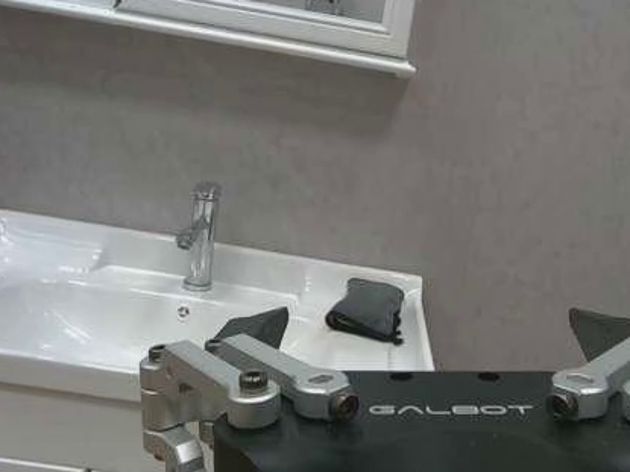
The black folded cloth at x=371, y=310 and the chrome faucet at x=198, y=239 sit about 31.9 cm from each other.
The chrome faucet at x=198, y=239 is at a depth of 100.6 cm.
